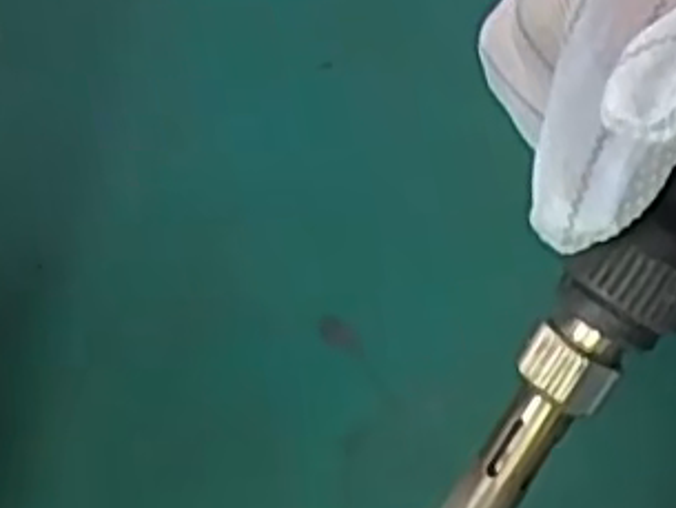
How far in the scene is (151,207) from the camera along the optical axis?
0.308 m

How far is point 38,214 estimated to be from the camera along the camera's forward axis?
313 mm

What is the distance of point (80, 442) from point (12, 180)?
0.070 meters

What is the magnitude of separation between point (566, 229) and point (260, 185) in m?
0.152

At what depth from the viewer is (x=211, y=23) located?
328 millimetres

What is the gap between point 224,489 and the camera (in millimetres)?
269

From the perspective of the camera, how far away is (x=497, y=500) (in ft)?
0.597

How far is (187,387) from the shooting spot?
0.927 ft

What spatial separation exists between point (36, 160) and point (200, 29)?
0.049m

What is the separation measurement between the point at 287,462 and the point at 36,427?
0.053 metres

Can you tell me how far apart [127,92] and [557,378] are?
7.05 inches

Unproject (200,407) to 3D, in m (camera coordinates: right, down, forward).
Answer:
(-0.027, 0.031, 0.280)

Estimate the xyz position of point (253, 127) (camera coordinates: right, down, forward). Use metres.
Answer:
(-0.019, -0.030, 0.311)

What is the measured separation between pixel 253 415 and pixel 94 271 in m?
0.053

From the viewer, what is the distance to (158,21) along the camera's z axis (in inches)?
13.15

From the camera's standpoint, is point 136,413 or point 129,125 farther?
point 129,125

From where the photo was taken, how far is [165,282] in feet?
0.973

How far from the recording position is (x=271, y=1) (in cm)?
32.6

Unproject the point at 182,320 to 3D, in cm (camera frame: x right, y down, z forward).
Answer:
(-3.2, 1.4, 29.0)

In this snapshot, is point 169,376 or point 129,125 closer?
point 169,376
